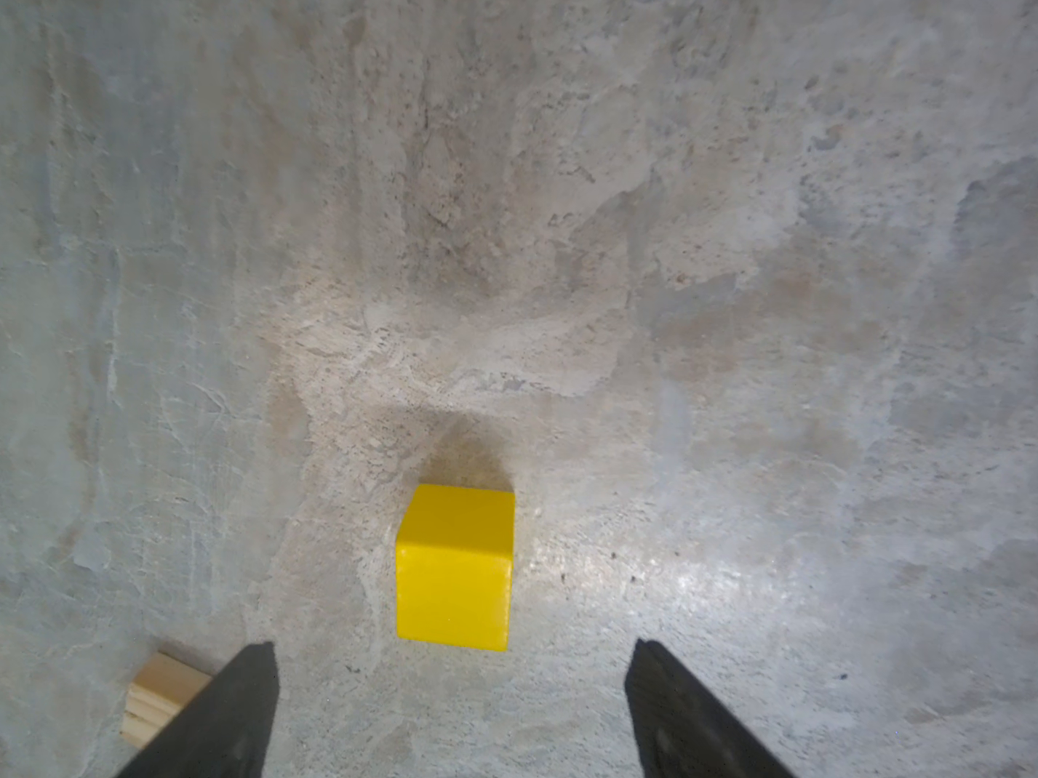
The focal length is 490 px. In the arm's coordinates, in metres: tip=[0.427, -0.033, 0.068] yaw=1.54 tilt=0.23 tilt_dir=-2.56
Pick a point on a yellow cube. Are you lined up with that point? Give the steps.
Yellow cube: at (454, 570)
Spot straight below the gripper: (464, 570)
Gap right in the picture ≈ -0.002 m
Gap up in the picture ≈ -0.001 m
Picture right, in the arm's axes = (cos(yaw), sin(yaw)) = (cos(1.54), sin(1.54)) = (0.031, 1.000)
Picture up, in the arm's axes = (-sin(yaw), cos(yaw)) = (-1.000, 0.031)
Move = gap right * picture right + gap up * picture up = -0.002 * (0.031, 1.000) + (-0.001) * (-1.000, 0.031) = (0.001, -0.002) m
New position = tip + move = (0.427, -0.033) + (0.001, -0.002) = (0.428, -0.035) m
Length of the move = sqrt(0.001^2 + (-0.002)^2) = 0.002 m
Lined up (within 0.02 m)? 0.002 < 0.02, so yes
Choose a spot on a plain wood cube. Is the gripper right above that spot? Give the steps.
Plain wood cube: at (159, 692)
Spot straight below the gripper: (464, 570)
Gap right in the picture ≈ -0.111 m
Gap up in the picture ≈ -0.071 m
Picture right, in the arm's axes = (cos(yaw), sin(yaw)) = (cos(1.54), sin(1.54)) = (0.031, 1.000)
Picture up, in the arm's axes = (-sin(yaw), cos(yaw)) = (-1.000, 0.031)
Move = gap right * picture right + gap up * picture up = -0.111 * (0.031, 1.000) + (-0.071) * (-1.000, 0.031) = (0.068, -0.113) m
New position = tip + move = (0.427, -0.033) + (0.068, -0.113) = (0.495, -0.146) m
Length of the move = sqrt(0.068^2 + (-0.113)^2) = 0.132 m
Lined up (within 0.02 m)? 0.132 >= 0.02, so no
